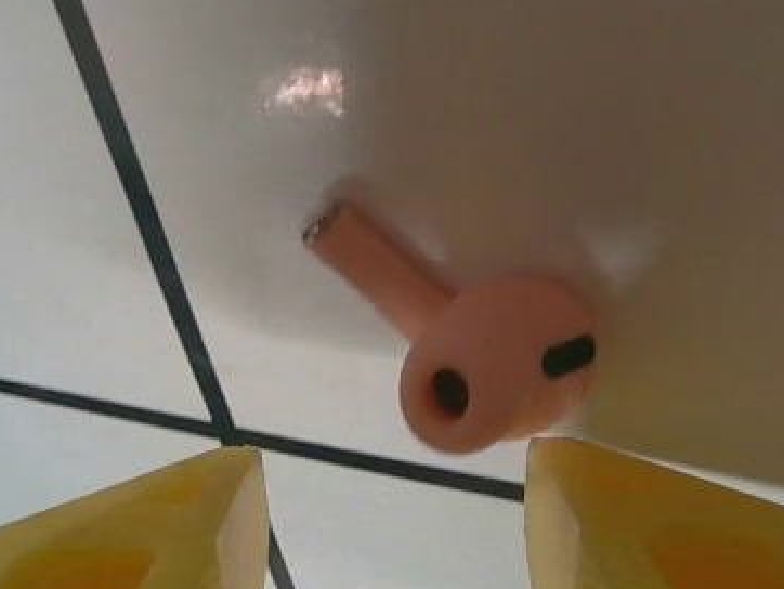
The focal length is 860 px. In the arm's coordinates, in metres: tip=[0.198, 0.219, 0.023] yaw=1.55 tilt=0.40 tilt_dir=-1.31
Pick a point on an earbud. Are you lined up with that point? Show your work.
Earbud: at (501, 349)
Going straight down, the gripper lands at: (434, 400)
Offset right in the image: about 0.010 m
Offset up in the image: about 0.021 m
Image right, in the arm's axes = (cos(yaw), sin(yaw)) = (cos(1.55), sin(1.55)) = (0.021, 1.000)
Image up, in the arm's axes = (-sin(yaw), cos(yaw)) = (-1.000, 0.021)
Move = offset right * image right + offset up * image up = 0.010 * (0.021, 1.000) + 0.021 * (-1.000, 0.021) = (-0.021, 0.010) m
Target = tip + move = (0.198, 0.219) + (-0.021, 0.010) = (0.177, 0.229) m
Length of the move = sqrt((-0.021)^2 + 0.010^2) = 0.023 m
Lined up (within 0.02 m)? 0.023 >= 0.02, so no
